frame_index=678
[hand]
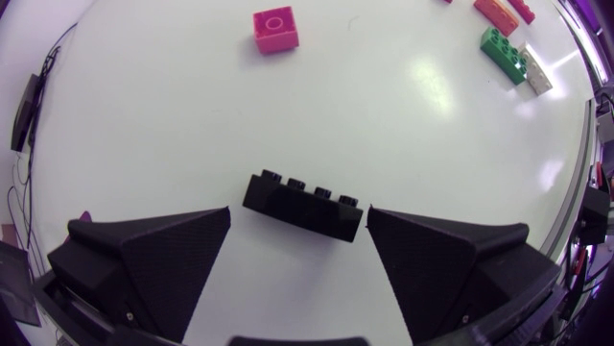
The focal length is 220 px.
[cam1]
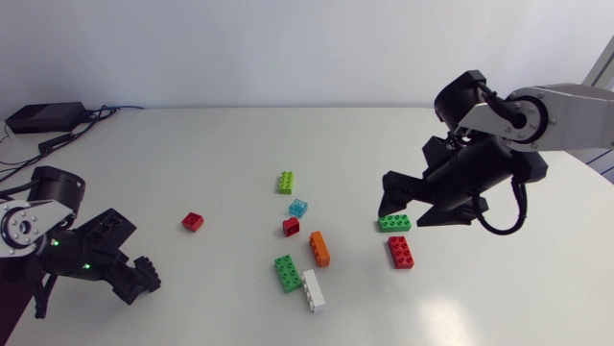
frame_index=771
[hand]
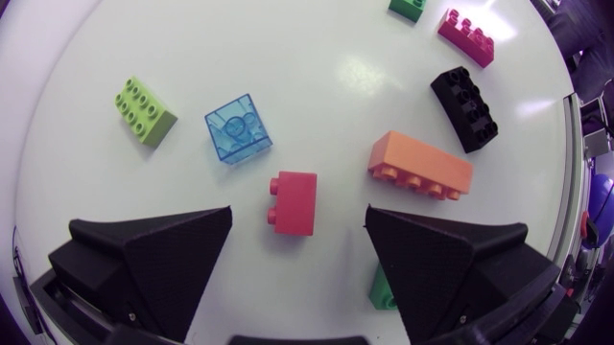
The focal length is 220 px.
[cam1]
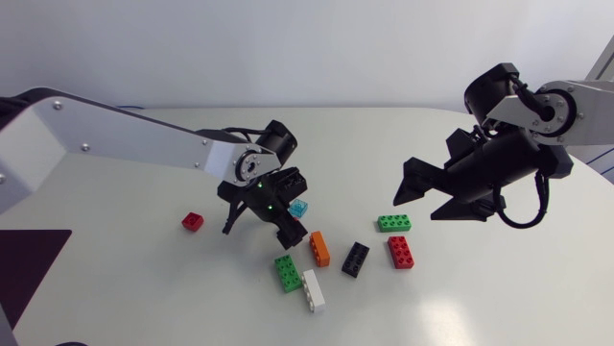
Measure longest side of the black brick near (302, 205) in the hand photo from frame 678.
~63 mm.

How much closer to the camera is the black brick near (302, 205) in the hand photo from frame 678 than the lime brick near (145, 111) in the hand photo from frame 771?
22 mm.

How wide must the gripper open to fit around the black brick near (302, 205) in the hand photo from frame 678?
~19 mm.

